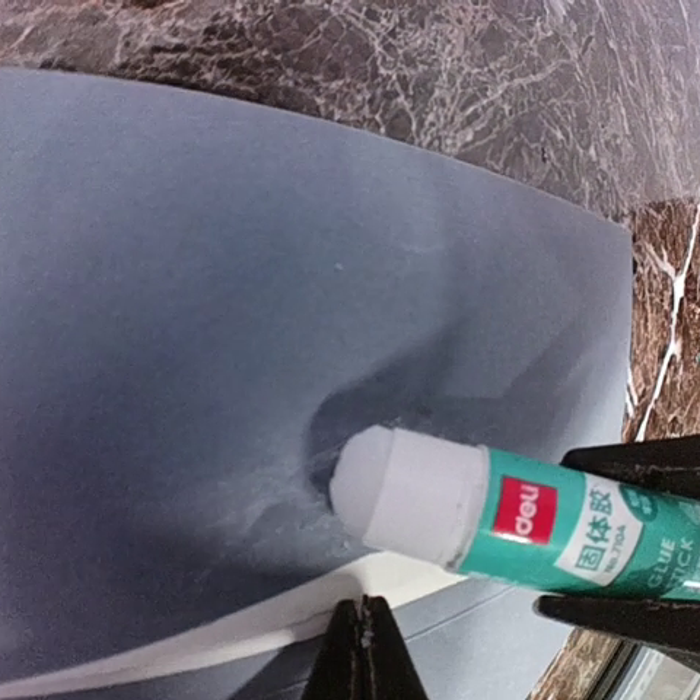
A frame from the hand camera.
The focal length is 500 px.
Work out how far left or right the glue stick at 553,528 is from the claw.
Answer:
Just about 2.9 centimetres right.
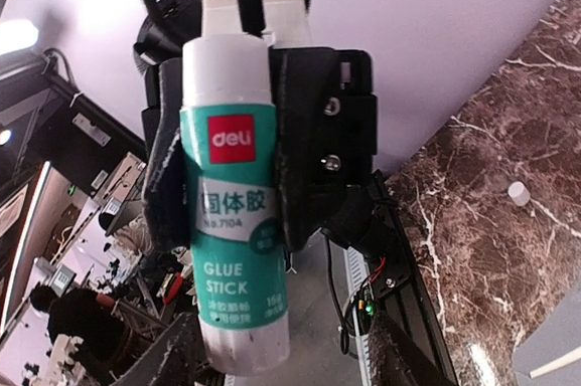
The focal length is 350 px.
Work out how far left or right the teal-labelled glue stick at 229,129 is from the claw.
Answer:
Just about 1.2 centimetres left.
